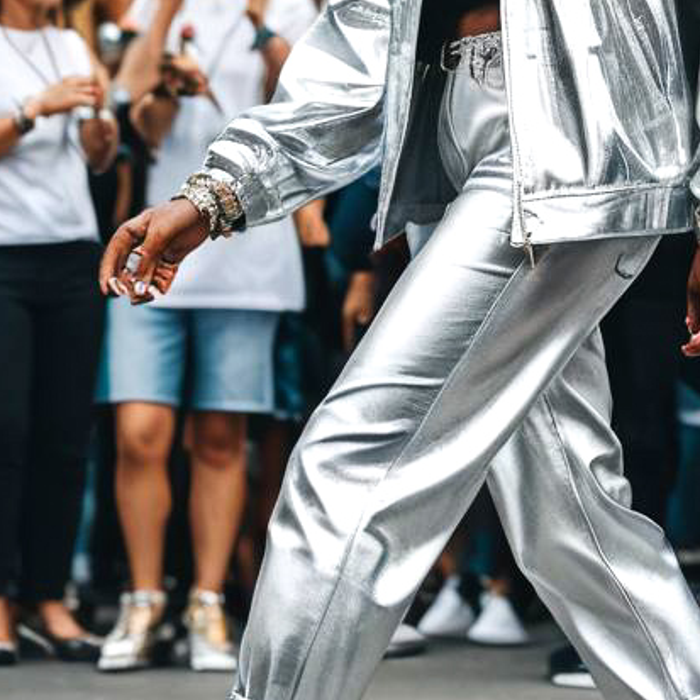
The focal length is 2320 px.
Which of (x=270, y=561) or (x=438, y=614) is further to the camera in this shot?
(x=438, y=614)

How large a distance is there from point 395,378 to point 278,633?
0.36 meters

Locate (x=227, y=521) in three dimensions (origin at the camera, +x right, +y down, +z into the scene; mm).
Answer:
(-359, 505, 6948)

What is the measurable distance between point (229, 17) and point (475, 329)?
4.19m

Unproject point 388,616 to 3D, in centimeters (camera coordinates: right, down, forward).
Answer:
(5, 34, 299)

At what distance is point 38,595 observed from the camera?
7.26 meters

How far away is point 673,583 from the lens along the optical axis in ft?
10.6

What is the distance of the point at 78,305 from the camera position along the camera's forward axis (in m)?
7.01

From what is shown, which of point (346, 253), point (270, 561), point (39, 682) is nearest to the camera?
point (270, 561)

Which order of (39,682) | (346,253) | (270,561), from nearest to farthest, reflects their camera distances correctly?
(270,561)
(39,682)
(346,253)

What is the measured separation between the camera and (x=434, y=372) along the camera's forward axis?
307 centimetres

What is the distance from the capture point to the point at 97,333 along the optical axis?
7.09m

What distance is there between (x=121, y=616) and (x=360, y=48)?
12.7 feet

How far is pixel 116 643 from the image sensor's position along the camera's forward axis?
681cm

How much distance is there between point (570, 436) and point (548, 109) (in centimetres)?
48

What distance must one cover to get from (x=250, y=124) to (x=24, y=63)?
3.83m

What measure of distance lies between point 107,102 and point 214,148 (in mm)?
4025

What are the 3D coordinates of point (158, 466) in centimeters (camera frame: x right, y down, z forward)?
(-56, 34, 694)

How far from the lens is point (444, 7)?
10.9ft

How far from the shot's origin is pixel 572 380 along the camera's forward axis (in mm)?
3316

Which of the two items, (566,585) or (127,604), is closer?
(566,585)

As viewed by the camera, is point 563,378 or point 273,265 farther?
point 273,265

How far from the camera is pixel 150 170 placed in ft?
23.7
